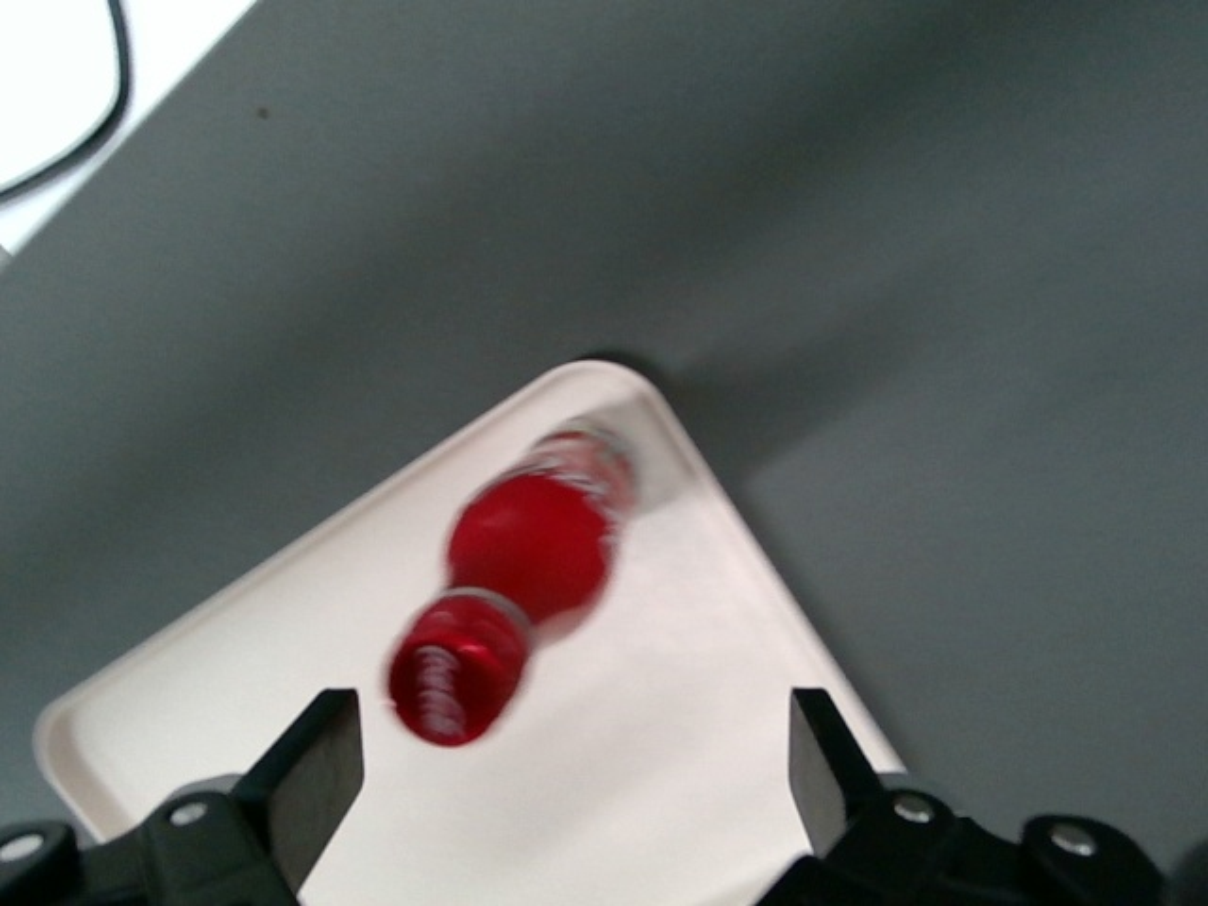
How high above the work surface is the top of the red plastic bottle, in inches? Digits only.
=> 6.6
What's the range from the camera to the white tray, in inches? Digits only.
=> 13.3
